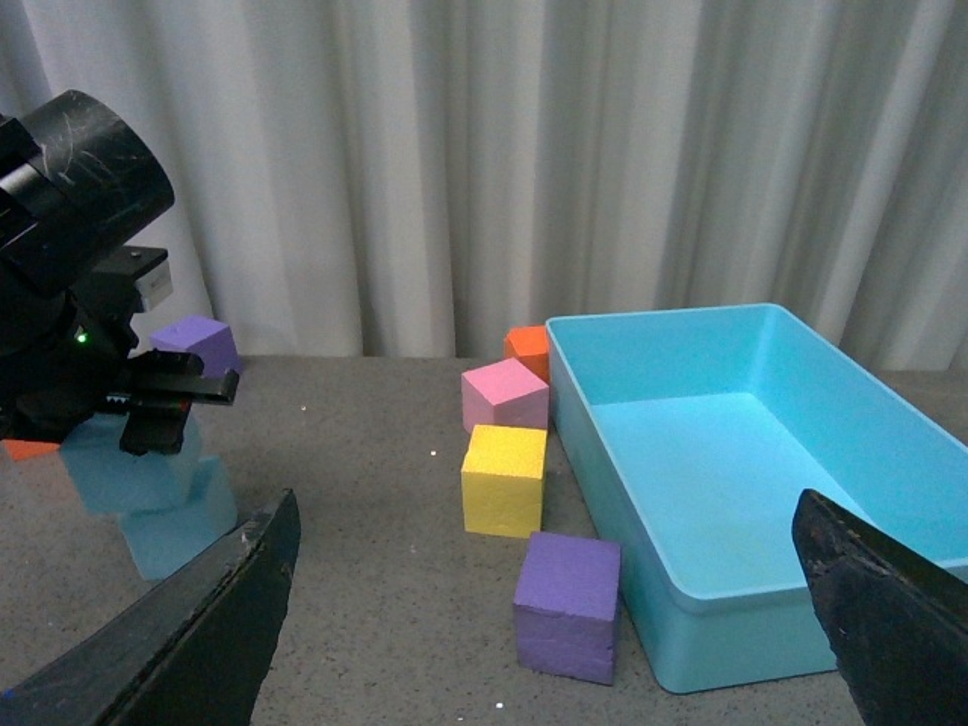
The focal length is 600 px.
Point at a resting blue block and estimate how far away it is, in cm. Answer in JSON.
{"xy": [167, 537], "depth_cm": 41.2}
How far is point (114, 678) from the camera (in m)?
0.061
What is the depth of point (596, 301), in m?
0.738
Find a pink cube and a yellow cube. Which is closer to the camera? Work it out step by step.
Pink cube: at (505, 394), depth: about 52.5 cm
Yellow cube: at (502, 472), depth: about 42.7 cm
Comparison: 42.7 < 52.5
Answer: yellow cube
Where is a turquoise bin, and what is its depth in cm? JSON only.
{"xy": [701, 416], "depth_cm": 60.2}
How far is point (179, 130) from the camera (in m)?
0.613
